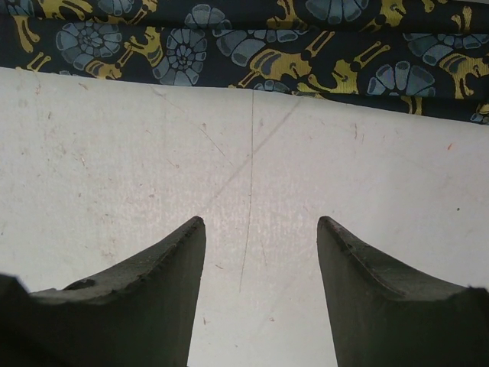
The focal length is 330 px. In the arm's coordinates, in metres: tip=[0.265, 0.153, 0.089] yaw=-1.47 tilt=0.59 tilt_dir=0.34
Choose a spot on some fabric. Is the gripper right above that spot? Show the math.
Fabric: at (468, 61)
Going straight down, the gripper lands at: (280, 173)
Gap right in the image ~ 0.104 m
Gap up in the image ~ 0.070 m
Image right, in the arm's axes = (cos(yaw), sin(yaw)) = (cos(-1.47), sin(-1.47)) = (0.101, -0.995)
Image up, in the arm's axes = (-sin(yaw), cos(yaw)) = (0.995, 0.101)
Move = gap right * image right + gap up * image up = 0.104 * (0.101, -0.995) + 0.070 * (0.995, 0.101) = (0.080, -0.096) m
Goal = tip + move = (0.265, 0.153) + (0.080, -0.096) = (0.345, 0.057) m
Length of the move = sqrt(0.080**2 + (-0.096)**2) = 0.125 m
Lined up (within 0.02 m)? 0.125 >= 0.02, so no
